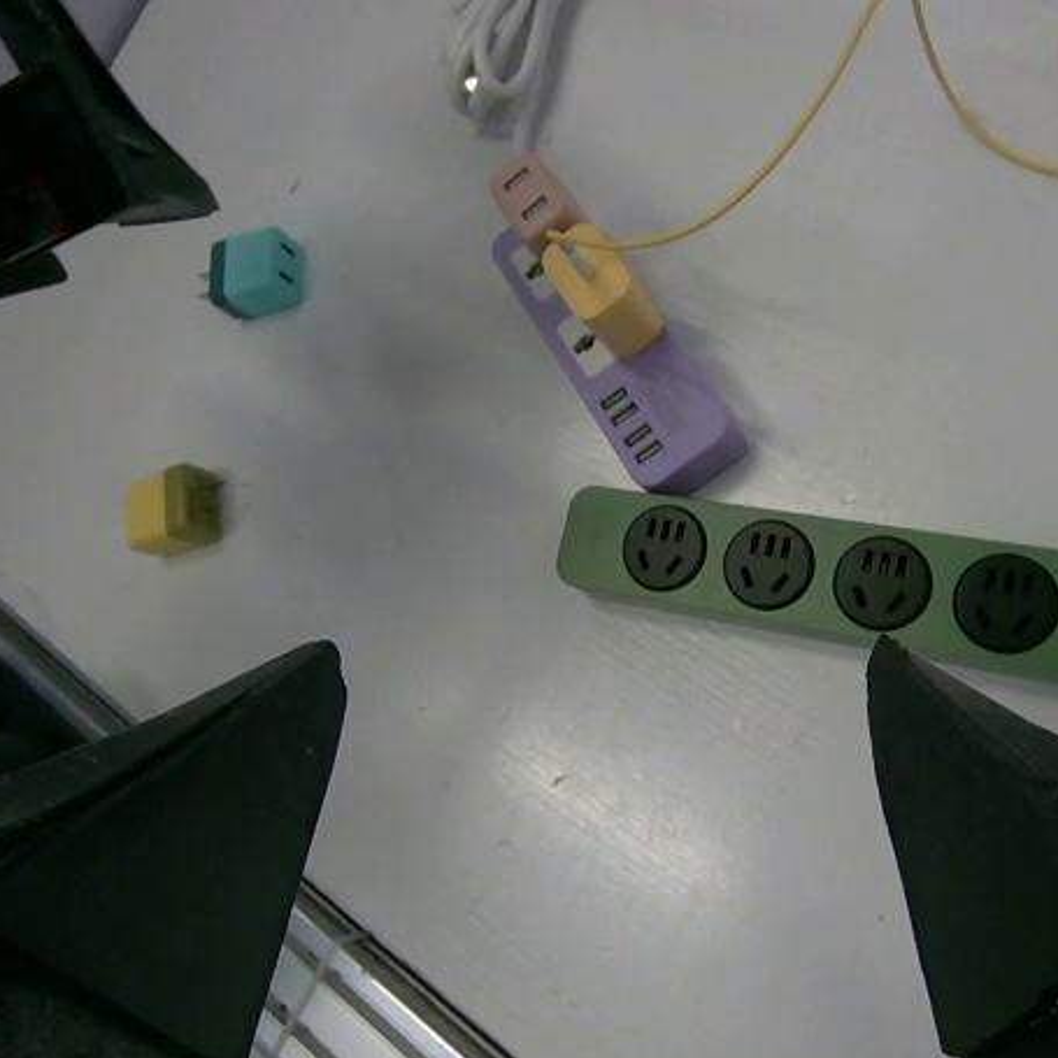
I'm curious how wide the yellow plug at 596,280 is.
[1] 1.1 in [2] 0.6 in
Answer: [1]
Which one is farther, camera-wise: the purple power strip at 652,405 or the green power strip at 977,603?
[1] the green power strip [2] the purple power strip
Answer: [2]
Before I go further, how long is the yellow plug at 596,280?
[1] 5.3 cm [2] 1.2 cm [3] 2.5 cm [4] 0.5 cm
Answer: [1]
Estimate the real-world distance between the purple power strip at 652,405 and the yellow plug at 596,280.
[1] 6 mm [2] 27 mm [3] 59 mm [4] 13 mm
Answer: [3]
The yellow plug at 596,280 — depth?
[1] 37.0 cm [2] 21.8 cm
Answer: [1]
